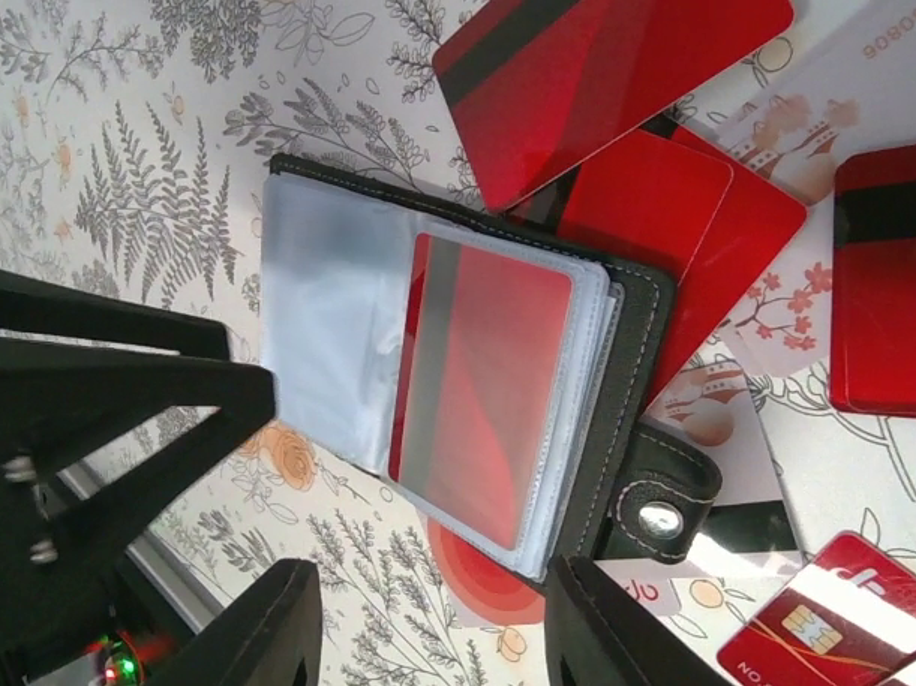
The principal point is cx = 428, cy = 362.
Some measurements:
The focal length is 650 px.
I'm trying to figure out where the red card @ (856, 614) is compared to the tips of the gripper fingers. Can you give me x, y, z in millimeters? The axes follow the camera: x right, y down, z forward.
98, 25, 53
